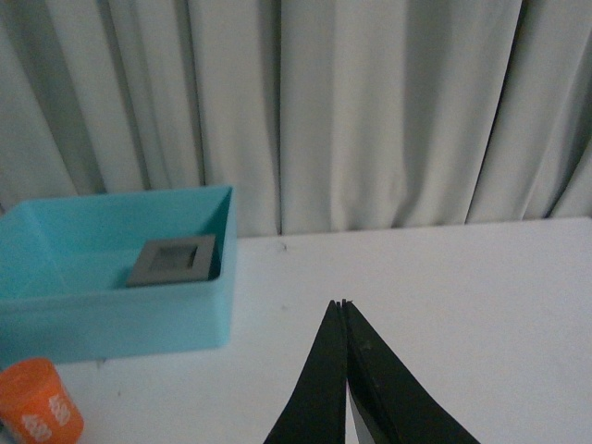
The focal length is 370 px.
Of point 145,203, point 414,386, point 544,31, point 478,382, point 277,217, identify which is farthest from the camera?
point 277,217

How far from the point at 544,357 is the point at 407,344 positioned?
14.9 cm

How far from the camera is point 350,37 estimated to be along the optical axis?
1.519 feet

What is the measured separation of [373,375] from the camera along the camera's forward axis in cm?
7.1

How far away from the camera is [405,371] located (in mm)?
73

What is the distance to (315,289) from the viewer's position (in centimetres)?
51.4

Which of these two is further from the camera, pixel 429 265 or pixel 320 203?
pixel 320 203

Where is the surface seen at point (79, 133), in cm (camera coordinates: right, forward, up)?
(-31.6, 53.2, 13.5)

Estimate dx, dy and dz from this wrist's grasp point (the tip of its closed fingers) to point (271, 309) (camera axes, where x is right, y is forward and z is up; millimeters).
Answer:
(-41, 384, -87)

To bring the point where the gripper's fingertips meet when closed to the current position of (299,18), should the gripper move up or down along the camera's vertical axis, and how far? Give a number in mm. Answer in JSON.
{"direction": "up", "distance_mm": 273}

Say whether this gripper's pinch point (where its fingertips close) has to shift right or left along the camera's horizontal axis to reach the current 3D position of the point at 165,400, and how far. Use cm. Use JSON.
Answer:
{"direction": "left", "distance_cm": 14.3}

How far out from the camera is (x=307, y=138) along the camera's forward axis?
0.529 metres

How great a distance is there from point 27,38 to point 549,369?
0.738m

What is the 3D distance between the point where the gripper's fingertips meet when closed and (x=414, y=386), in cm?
3.6

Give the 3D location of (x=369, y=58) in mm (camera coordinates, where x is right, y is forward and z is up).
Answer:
(97, 486, 223)

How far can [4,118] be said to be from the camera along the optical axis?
494mm

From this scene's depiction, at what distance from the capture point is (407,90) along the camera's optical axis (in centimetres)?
51.9

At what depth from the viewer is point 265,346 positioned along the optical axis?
0.432 m

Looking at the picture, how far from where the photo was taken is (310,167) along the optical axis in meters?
0.559

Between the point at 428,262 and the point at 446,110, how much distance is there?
0.223 m

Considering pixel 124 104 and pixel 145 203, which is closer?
pixel 124 104

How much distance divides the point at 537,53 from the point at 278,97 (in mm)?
344

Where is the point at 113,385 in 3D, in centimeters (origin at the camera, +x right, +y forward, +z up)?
(-19.6, 39.1, -17.0)

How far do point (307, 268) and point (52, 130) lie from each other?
1.388 ft

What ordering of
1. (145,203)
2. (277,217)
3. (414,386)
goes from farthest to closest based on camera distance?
(277,217), (145,203), (414,386)

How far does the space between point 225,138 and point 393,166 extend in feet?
0.869

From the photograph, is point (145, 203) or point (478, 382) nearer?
point (478, 382)
